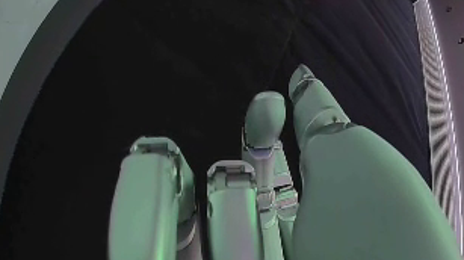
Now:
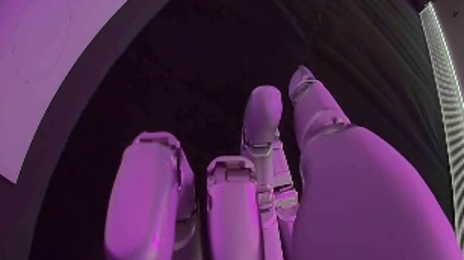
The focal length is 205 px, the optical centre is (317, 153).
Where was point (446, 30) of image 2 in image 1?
[438, 24]
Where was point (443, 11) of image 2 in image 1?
[437, 4]
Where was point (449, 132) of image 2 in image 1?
[433, 124]
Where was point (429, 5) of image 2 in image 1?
out of view
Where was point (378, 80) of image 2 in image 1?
[365, 62]
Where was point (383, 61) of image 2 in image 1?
[371, 43]
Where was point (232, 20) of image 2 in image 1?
out of view
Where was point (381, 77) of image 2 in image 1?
[368, 59]
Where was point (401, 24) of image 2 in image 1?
[393, 11]
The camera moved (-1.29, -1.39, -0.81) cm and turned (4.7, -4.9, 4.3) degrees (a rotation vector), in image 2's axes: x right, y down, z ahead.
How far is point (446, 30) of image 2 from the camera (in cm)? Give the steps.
In image 1: (438, 24)
Lens distortion: too large to triangulate
Depth by eye ≈ 196.1 cm
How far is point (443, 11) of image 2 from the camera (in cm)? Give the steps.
In image 1: (437, 4)
Lens distortion: too large to triangulate
Depth by eye ≈ 209.0 cm
